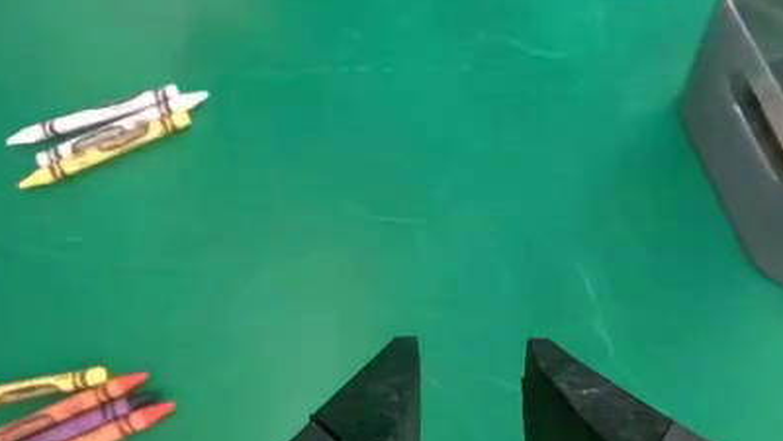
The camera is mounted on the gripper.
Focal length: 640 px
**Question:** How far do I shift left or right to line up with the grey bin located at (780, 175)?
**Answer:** Right: 14.0 cm

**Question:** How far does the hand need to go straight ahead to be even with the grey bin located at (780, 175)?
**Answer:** 16.7 cm

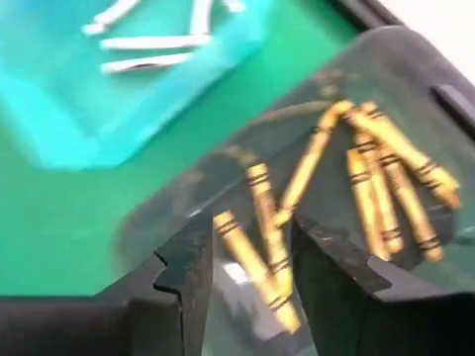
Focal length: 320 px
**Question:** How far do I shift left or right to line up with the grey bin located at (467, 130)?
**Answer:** Right: 11.9 cm

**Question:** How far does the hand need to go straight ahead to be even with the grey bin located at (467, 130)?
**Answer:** 7.5 cm

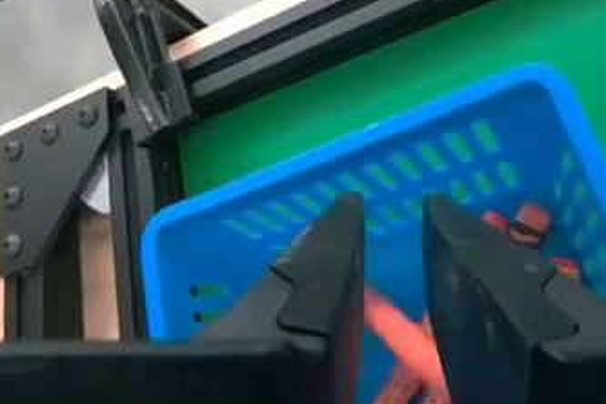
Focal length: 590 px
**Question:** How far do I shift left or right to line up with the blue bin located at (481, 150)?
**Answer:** Right: 2.5 cm

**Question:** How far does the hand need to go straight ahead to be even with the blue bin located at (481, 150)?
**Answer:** 4.0 cm

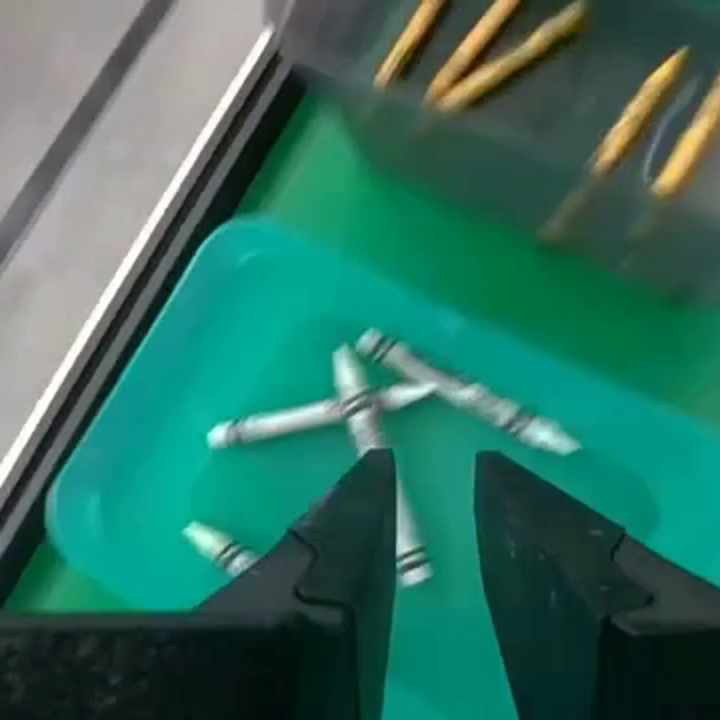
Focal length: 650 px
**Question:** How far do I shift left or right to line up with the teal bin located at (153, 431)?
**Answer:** Left: 9.7 cm

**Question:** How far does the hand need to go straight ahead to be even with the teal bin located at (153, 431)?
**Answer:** 12.9 cm

